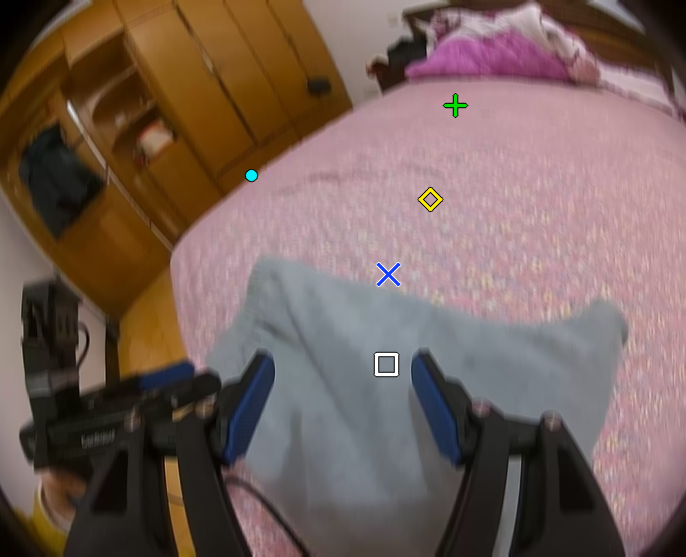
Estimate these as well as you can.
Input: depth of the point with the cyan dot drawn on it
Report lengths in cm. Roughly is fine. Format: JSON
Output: {"result_cm": 178}
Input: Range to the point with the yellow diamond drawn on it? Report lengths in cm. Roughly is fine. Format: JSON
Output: {"result_cm": 27}
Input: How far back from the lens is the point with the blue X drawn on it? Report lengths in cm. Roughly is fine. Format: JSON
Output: {"result_cm": 22}
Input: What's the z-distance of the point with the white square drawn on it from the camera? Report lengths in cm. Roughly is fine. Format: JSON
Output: {"result_cm": 16}
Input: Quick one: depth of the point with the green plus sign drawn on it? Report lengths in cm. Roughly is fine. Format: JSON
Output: {"result_cm": 51}
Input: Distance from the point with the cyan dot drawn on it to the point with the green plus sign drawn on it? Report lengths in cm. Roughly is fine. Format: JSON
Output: {"result_cm": 165}
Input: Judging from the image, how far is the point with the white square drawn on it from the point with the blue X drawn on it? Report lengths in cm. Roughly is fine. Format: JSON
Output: {"result_cm": 8}
